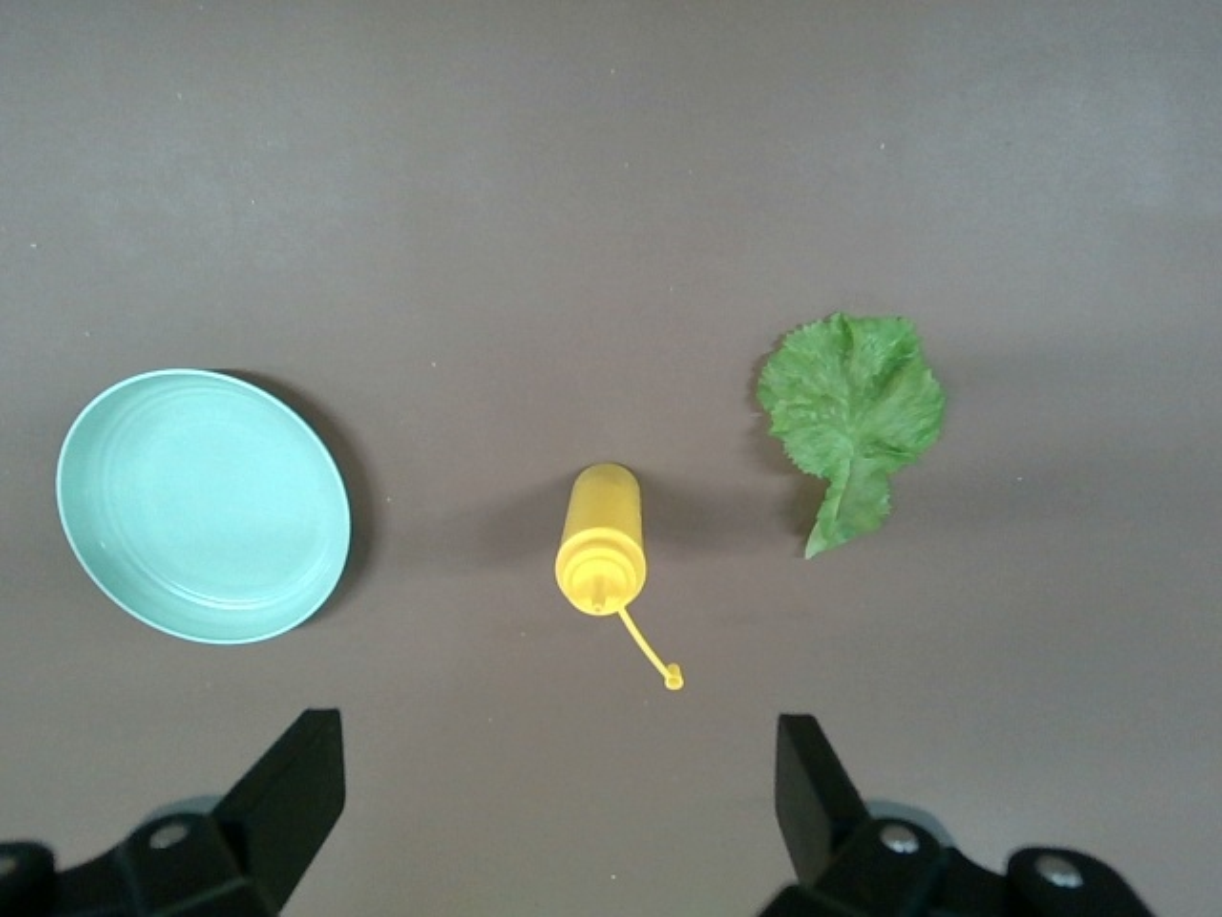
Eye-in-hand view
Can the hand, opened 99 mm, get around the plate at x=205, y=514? no
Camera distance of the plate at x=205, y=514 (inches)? 20.4 in
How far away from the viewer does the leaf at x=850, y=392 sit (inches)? 19.1 in
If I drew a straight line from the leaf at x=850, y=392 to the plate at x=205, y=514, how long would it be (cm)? 45.4 cm
